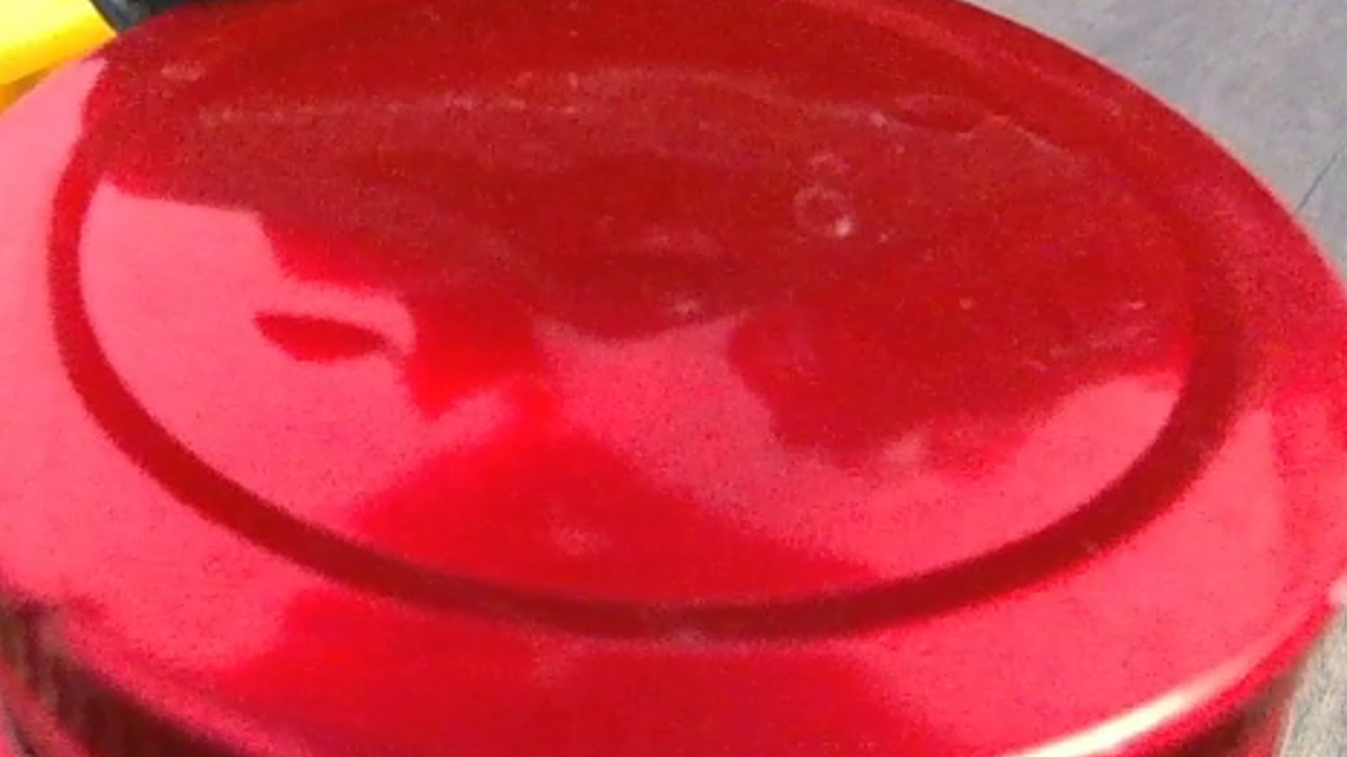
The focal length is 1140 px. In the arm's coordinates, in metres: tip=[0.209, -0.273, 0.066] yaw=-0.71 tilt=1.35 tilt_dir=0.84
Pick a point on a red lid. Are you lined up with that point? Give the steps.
Red lid: at (672, 443)
Going straight down, the gripper lands at: (597, 690)
Gap right in the image ≈ -0.001 m
Gap up in the image ≈ -0.021 m, after correcting for the viewing angle (in raw pixels, the point is above the landing spot)
Image right, in the arm's axes = (cos(yaw), sin(yaw)) = (cos(-0.71), sin(-0.71)) = (0.758, -0.652)
Image up, in the arm's axes = (-sin(yaw), cos(yaw)) = (0.652, 0.758)
Move = gap right × image right + gap up × image up = -0.001 × (0.758, -0.652) + (-0.021) × (0.652, 0.758) = (-0.014, -0.015) m
New position = tip + move = (0.209, -0.273) + (-0.014, -0.015) = (0.195, -0.288) m
Length of the move = √((-0.014)² + (-0.015)²) = 0.021 m
Lined up (within 0.02 m)? 0.021 ≥ 0.02, so no
